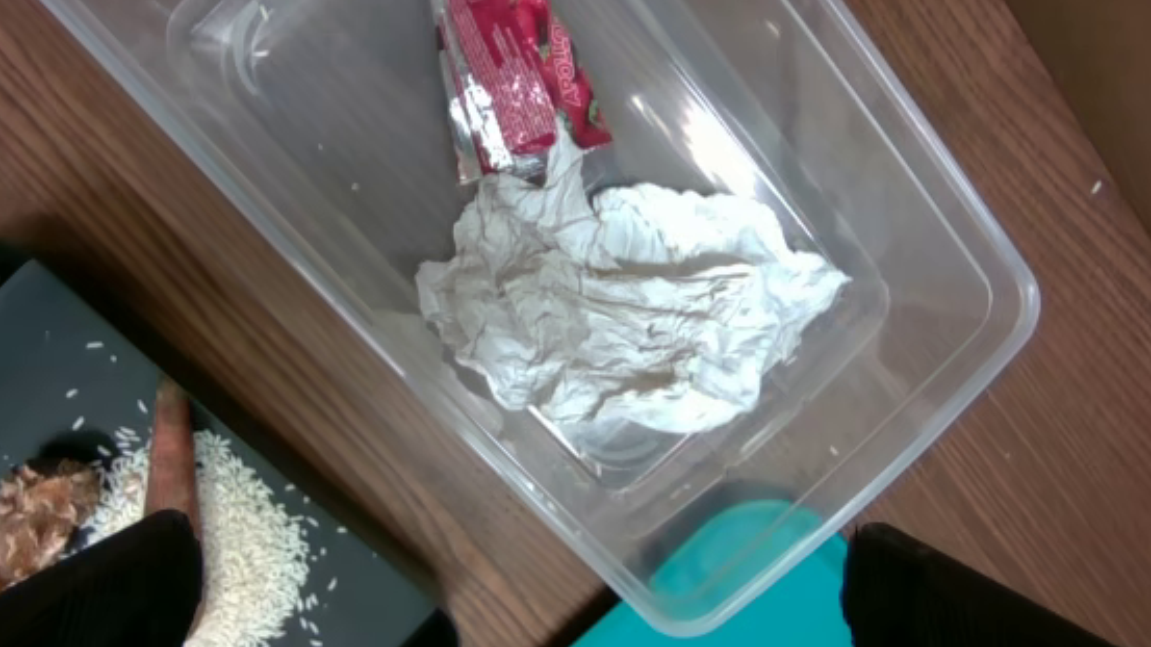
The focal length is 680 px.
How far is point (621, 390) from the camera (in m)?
0.30
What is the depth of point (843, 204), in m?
0.33
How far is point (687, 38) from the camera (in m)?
0.31
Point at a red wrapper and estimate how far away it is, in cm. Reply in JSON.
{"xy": [515, 80], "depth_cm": 27.1}
